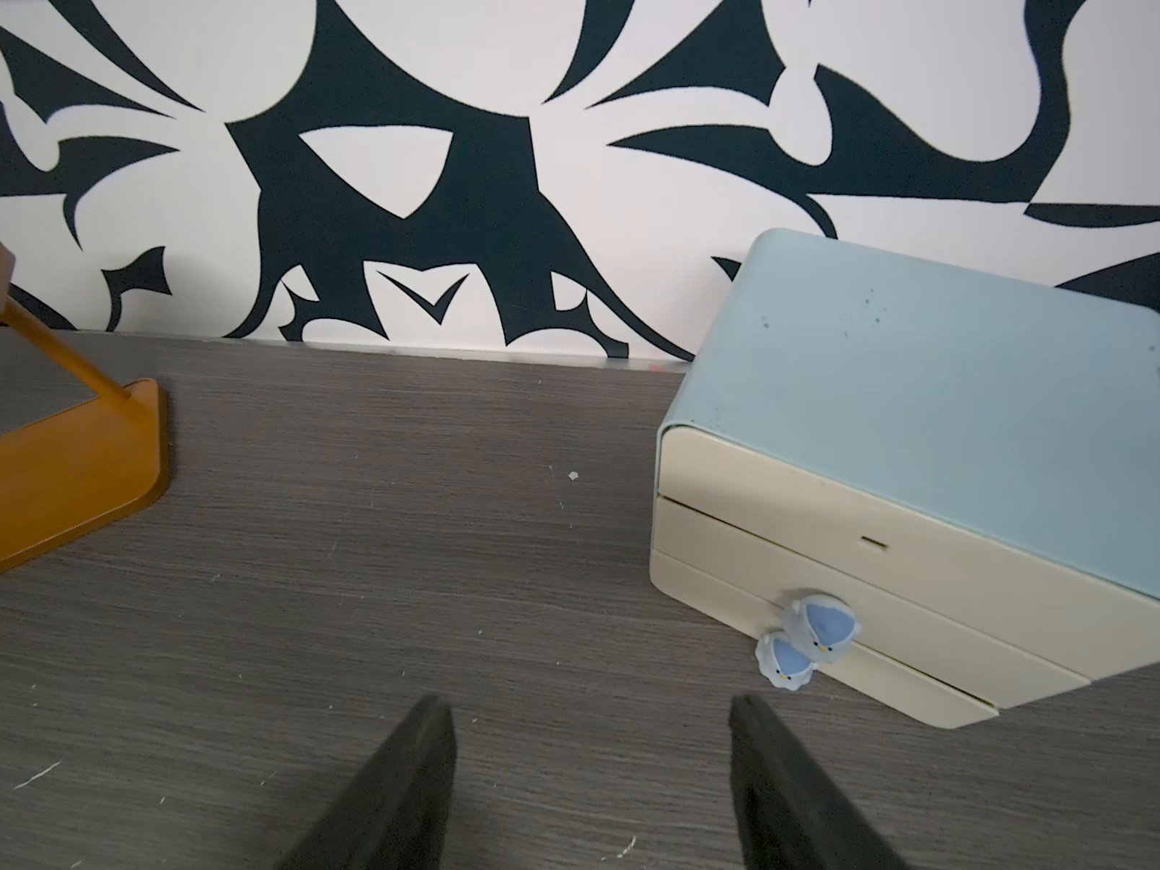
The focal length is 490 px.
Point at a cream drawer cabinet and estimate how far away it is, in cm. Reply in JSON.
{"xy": [908, 466], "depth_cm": 17.0}
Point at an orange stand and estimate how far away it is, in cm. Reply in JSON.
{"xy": [42, 482], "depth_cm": 37.4}
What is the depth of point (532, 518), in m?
0.348
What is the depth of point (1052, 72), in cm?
26.6
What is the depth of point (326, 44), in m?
0.307
